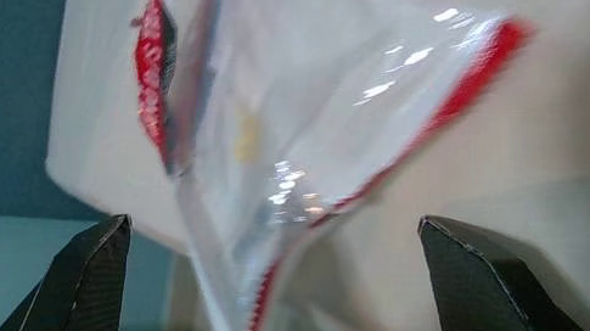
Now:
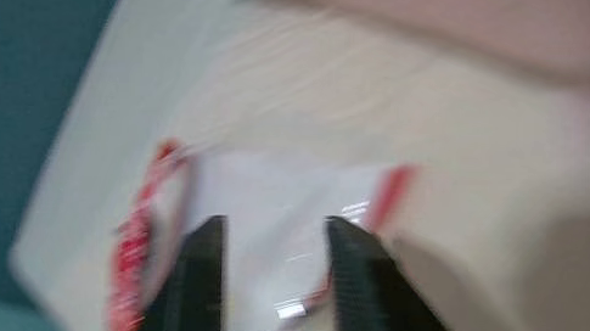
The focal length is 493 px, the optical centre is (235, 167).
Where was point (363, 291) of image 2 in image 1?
on the gripper
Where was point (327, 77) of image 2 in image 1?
out of view
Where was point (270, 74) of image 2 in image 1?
out of view
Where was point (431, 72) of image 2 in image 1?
out of view
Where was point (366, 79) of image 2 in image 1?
out of view
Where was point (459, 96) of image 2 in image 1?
out of view
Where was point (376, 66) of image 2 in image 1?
out of view
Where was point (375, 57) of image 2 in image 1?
out of view
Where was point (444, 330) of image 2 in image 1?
on the gripper
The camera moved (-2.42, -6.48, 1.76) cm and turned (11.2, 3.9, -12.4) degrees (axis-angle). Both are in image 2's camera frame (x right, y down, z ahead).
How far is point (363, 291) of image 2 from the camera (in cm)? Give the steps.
In image 1: it moves with the camera, so can't triangulate
Estimated depth ~ 8.3 cm
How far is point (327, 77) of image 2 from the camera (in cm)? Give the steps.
In image 1: out of view, so can't triangulate
Estimated depth ~ 21.2 cm
